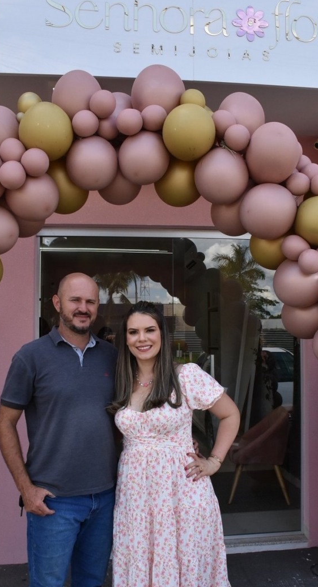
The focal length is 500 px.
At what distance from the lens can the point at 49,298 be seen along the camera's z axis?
362 centimetres

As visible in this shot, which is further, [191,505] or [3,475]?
[3,475]

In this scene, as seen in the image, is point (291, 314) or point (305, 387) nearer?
point (291, 314)

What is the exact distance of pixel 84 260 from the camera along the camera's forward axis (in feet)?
12.0

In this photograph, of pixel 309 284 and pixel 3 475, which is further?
pixel 3 475

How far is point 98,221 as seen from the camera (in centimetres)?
356

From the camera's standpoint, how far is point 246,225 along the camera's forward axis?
157cm

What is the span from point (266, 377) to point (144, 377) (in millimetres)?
2064

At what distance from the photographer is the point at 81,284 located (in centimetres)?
198

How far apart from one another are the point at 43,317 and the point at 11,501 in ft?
4.22

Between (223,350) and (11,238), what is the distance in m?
2.50

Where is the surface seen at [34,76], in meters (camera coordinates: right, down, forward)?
(-0.71, -1.24, 2.96)

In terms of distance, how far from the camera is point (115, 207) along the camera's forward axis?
11.7ft

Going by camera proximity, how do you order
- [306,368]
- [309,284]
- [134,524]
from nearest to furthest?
[309,284] < [134,524] < [306,368]

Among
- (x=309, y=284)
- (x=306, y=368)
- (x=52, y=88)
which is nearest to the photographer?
(x=309, y=284)

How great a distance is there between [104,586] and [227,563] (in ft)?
2.97

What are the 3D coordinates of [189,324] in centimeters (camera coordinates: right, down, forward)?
(23, 23, 374)

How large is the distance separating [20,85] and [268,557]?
3587 mm

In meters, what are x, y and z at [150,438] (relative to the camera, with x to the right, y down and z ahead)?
(-0.03, 0.56, 1.89)

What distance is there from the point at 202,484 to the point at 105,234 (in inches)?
85.4

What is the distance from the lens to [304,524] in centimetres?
365

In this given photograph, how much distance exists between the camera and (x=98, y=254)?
3669 millimetres

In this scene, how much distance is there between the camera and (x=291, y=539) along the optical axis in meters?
3.64
